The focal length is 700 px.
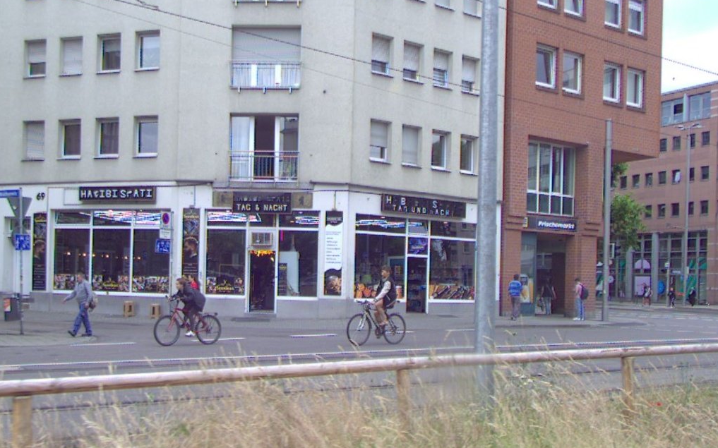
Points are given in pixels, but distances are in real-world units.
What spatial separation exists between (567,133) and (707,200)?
45527 mm

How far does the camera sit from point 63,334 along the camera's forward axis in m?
15.5

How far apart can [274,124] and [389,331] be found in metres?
10.5

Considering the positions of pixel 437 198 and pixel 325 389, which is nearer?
pixel 325 389

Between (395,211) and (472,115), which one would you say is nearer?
(472,115)

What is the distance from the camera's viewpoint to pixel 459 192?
27.8m

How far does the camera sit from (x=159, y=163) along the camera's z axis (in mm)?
24304

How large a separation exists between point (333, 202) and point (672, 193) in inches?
2287

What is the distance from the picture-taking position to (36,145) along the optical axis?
2544 centimetres

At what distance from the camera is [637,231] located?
7618 centimetres

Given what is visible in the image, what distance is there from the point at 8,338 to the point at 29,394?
7361 millimetres

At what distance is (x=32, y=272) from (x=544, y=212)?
838 inches

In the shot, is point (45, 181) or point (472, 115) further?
point (45, 181)

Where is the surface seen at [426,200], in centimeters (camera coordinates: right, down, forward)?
(246, -80, 2675)

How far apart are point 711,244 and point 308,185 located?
5741 cm

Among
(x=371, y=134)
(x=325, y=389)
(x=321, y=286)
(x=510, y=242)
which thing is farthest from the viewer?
(x=510, y=242)

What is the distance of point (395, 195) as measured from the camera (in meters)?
25.8

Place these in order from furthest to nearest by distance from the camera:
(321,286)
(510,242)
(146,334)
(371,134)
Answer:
(510,242)
(371,134)
(321,286)
(146,334)

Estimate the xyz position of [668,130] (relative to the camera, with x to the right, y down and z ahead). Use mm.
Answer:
(30271, -8698, 73989)

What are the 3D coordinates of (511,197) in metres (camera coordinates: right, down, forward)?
(6.10, -0.98, 29.48)

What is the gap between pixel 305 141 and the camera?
955 inches

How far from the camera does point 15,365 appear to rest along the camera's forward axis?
9.71m

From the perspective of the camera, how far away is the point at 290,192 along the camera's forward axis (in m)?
24.2
